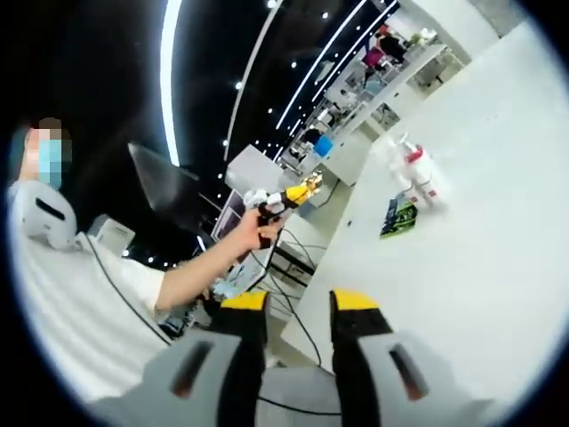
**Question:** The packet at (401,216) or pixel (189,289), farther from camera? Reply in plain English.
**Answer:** From the camera's viewpoint, the farther of the packet at (401,216) and pixel (189,289) is the packet at (401,216).

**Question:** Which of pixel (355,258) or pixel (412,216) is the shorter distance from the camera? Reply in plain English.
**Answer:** Between pixel (355,258) and pixel (412,216), the one more in the foreground is pixel (412,216).

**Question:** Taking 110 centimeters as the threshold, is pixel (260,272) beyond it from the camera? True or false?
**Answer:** false

